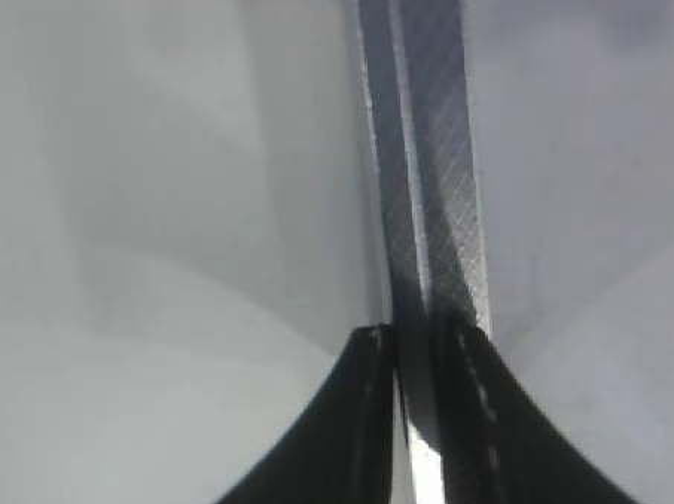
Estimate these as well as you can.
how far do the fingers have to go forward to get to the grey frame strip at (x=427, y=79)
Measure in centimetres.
roughly 0.8 centimetres

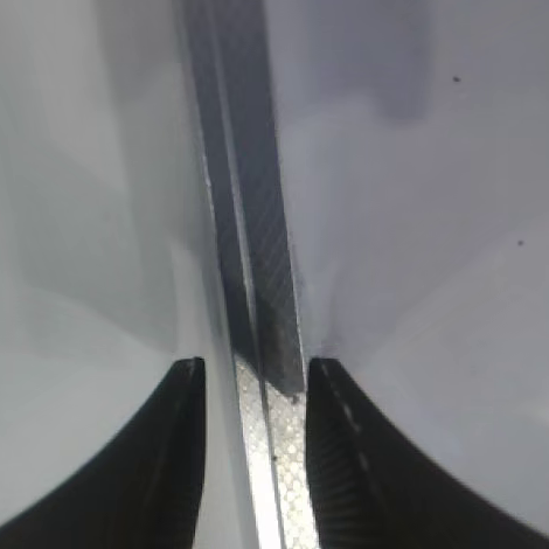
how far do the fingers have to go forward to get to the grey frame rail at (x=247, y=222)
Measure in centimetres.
roughly 1.7 centimetres

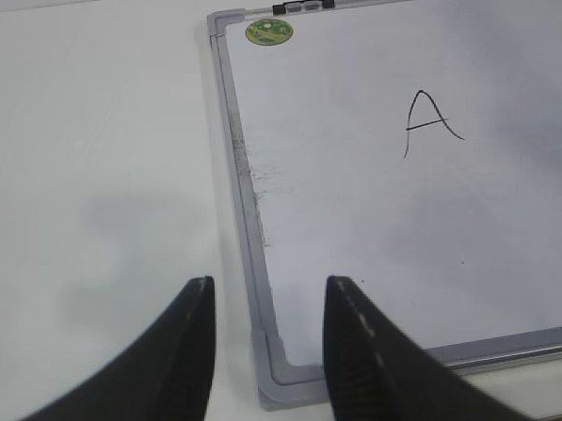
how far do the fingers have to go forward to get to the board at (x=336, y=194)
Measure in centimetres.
roughly 24.8 centimetres

